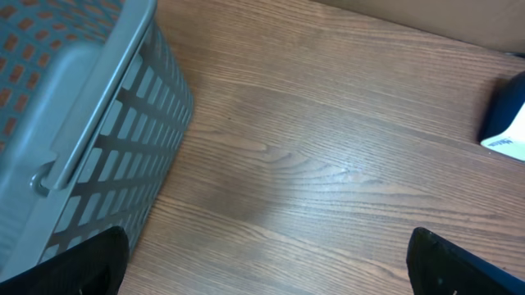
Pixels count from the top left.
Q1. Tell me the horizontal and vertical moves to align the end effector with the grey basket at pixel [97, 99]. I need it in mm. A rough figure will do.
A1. left: 95 millimeters, up: 31 millimeters

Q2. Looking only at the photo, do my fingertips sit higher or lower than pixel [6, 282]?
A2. higher

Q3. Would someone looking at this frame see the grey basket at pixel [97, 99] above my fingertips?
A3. yes

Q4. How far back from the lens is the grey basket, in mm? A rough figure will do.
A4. 151 millimeters

